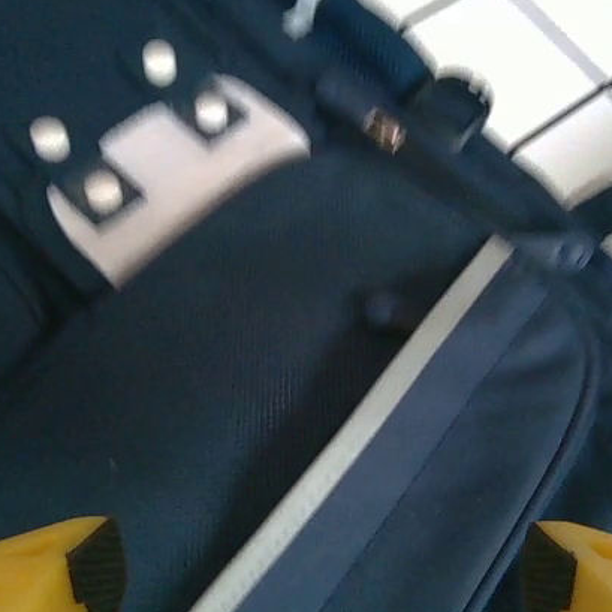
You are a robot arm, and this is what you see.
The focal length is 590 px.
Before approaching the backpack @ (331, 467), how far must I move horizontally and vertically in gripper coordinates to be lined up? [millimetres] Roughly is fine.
right by 4 millimetres, down by 42 millimetres
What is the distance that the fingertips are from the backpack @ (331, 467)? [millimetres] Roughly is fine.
84 millimetres
